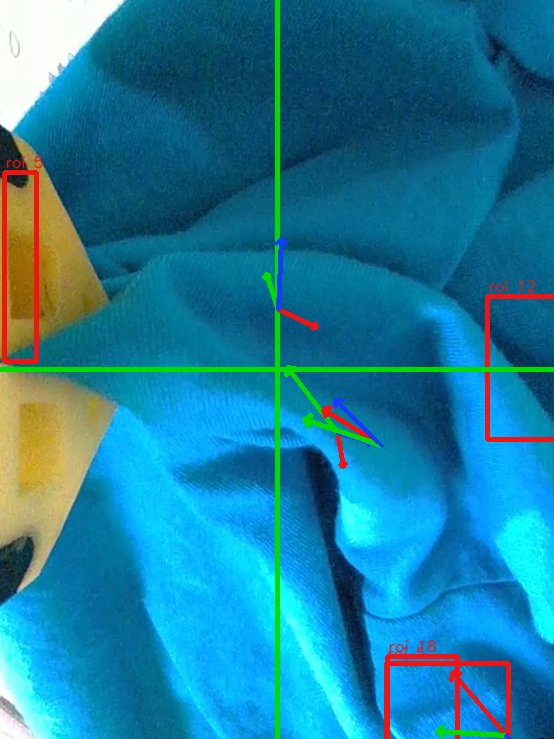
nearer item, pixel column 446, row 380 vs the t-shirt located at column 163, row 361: the t-shirt located at column 163, row 361
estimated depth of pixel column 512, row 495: 3.9 inches
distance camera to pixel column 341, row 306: 3.4 inches
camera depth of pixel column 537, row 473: 3.8 inches
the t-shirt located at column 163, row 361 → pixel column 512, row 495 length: 2.7 inches
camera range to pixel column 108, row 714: 5.4 inches
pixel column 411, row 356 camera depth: 3.7 inches
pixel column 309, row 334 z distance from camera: 3.5 inches
